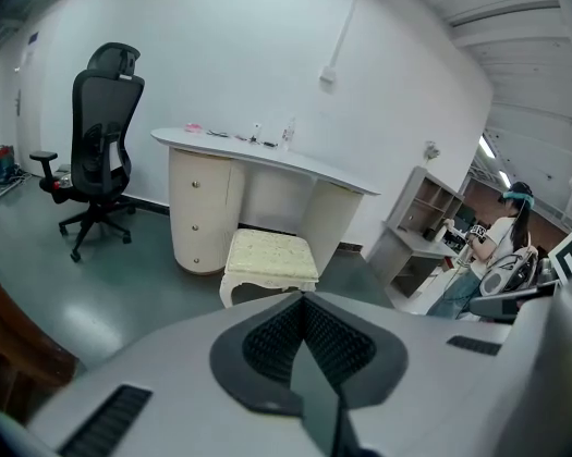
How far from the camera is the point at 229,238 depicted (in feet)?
2.865

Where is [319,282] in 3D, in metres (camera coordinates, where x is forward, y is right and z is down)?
(1.128, 0.234, 0.385)

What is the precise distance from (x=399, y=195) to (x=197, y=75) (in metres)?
1.823

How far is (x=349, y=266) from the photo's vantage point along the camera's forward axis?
137.2 centimetres

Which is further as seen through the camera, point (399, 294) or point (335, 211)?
point (399, 294)

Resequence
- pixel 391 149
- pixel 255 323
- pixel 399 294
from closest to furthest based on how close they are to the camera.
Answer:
pixel 255 323 < pixel 391 149 < pixel 399 294

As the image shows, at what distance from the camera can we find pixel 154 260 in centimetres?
86.2

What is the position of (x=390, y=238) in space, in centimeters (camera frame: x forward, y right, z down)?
(137.1, 97.6, 11.2)

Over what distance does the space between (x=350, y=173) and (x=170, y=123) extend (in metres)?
1.312

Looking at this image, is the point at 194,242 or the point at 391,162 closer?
the point at 194,242

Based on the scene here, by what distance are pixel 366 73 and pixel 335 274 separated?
59.50 inches

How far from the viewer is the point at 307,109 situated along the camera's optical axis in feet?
2.920

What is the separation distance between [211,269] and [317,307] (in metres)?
0.939

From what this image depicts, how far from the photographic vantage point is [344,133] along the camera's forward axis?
3.238 feet

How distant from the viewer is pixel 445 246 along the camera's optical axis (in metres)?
1.422

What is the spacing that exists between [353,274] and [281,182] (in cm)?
95.0

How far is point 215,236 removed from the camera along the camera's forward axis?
78.5cm

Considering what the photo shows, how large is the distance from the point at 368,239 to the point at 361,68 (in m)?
1.500

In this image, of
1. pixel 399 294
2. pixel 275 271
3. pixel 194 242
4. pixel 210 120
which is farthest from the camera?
pixel 399 294

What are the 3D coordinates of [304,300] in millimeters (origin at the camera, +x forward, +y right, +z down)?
(103, 12, 47)

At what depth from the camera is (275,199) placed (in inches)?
48.00

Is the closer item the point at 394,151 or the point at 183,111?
the point at 183,111

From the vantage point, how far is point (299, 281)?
617mm
